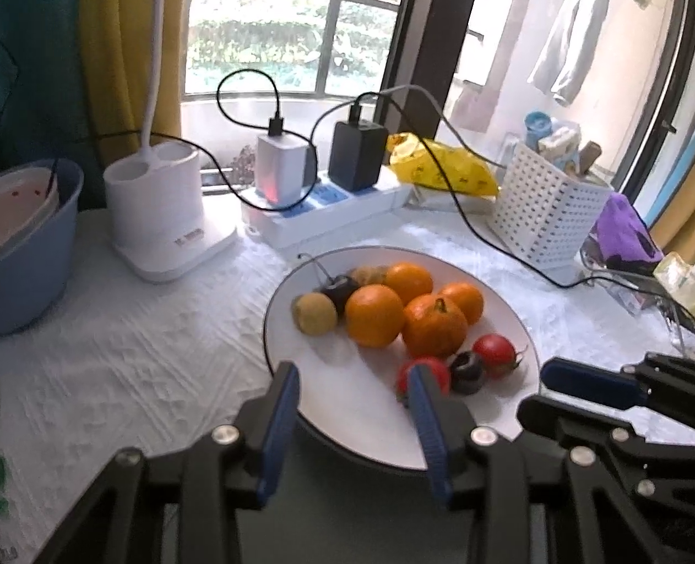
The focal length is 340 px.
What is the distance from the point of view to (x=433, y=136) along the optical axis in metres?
0.42

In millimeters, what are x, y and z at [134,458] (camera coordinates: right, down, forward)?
(-53, 43, 62)

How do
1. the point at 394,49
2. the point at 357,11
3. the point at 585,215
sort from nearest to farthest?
1. the point at 585,215
2. the point at 394,49
3. the point at 357,11

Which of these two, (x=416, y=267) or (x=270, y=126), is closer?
(x=416, y=267)

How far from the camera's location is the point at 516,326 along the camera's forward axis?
0.22 m

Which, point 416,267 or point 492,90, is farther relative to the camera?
point 492,90

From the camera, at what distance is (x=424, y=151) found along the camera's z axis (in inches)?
13.88

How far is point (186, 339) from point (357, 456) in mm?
135

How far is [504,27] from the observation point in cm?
142.8

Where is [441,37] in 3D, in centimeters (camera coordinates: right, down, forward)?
(11.4, -30.1, 32.2)

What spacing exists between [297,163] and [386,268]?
0.381 ft

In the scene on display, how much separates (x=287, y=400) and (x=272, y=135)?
0.793 ft

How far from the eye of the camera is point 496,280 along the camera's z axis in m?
0.30

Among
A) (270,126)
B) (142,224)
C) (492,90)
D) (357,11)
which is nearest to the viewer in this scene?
(142,224)

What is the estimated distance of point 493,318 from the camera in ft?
0.77

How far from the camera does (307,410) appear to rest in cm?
15.2

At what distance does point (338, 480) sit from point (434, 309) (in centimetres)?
11.3

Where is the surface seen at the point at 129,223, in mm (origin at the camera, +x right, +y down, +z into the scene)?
(-174, -47, 226)

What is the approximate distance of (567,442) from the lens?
10.2 cm

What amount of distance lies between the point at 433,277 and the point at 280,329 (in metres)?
0.13

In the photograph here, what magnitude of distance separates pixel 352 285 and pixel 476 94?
6.795 feet

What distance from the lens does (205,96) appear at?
149.3 centimetres
